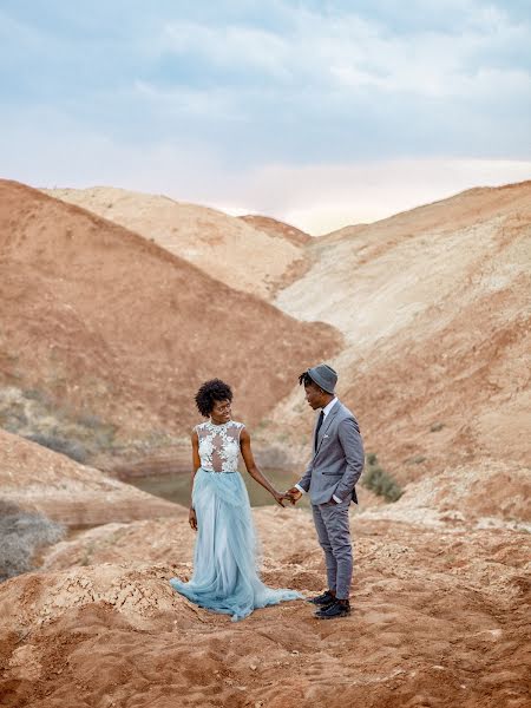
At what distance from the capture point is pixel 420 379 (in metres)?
20.8

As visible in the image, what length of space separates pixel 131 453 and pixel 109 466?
3.21 ft

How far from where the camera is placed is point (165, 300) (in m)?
28.3

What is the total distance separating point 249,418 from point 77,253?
10988 mm

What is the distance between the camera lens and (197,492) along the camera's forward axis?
6383 mm

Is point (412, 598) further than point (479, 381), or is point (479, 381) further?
point (479, 381)

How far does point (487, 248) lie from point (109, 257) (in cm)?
1311

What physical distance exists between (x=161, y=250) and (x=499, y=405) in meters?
16.7

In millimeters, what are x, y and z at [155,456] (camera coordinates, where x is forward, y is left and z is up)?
(21078, 2751, -2545)

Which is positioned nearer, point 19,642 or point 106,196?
point 19,642

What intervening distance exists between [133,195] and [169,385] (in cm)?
2748

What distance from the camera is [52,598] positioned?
20.7 ft

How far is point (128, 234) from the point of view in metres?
31.4

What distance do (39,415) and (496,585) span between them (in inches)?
611

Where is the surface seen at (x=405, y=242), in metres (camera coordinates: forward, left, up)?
(35.84, -5.93, 4.73)

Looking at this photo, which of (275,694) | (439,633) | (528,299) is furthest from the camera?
(528,299)

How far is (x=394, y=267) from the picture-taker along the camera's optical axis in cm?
3297

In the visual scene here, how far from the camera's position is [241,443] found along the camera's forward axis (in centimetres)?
624

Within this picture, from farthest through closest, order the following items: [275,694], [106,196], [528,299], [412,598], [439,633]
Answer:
[106,196]
[528,299]
[412,598]
[439,633]
[275,694]

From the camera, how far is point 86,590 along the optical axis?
20.8 feet

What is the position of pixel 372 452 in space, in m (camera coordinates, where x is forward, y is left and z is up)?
(18.34, -2.32, -2.14)

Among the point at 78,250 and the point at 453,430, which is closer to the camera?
the point at 453,430

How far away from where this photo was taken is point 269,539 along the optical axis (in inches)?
463
